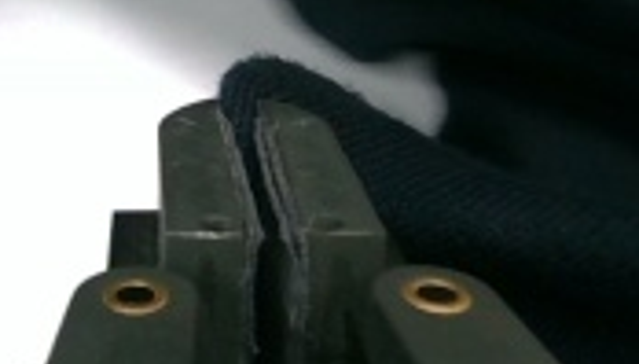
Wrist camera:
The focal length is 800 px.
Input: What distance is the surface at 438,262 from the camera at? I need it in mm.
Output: 127 mm
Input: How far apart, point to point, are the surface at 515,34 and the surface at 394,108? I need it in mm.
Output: 32 mm
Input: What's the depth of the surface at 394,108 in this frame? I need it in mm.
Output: 198 mm
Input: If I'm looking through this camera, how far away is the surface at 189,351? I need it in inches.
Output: 2.6 in
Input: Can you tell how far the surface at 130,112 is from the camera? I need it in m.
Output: 0.192 m
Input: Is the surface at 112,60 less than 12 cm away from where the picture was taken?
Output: no
